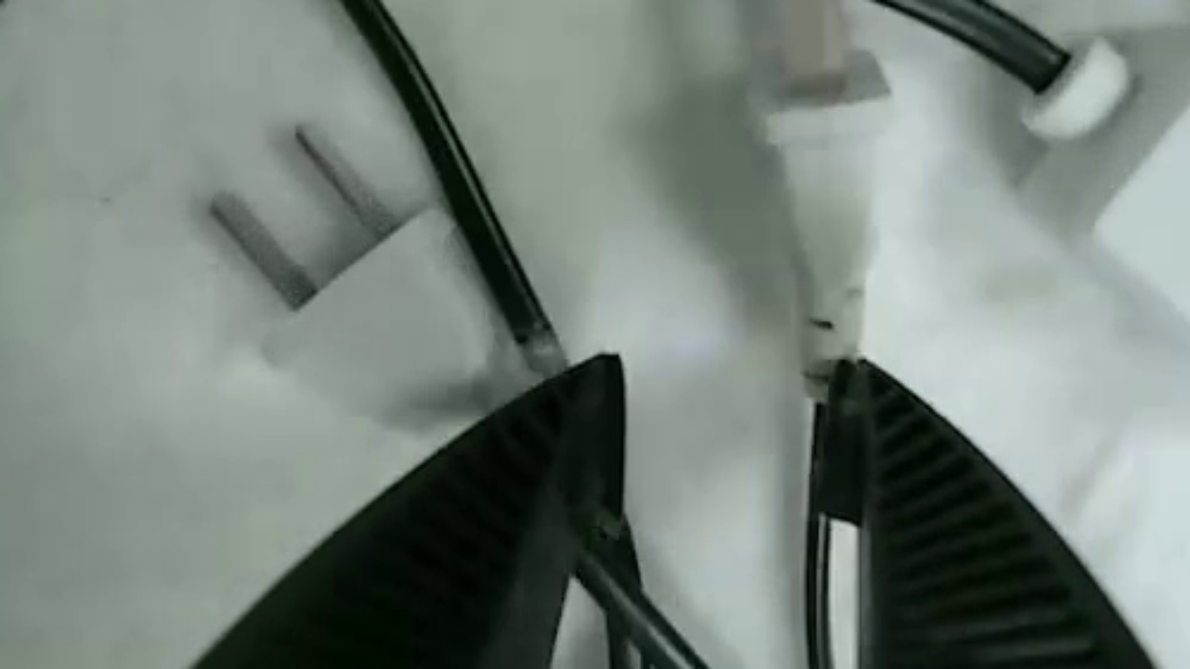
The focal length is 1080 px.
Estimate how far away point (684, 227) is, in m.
0.135
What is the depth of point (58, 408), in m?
0.138
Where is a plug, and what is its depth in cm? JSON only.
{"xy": [403, 334], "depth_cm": 12.6}
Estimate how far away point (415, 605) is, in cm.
9.2
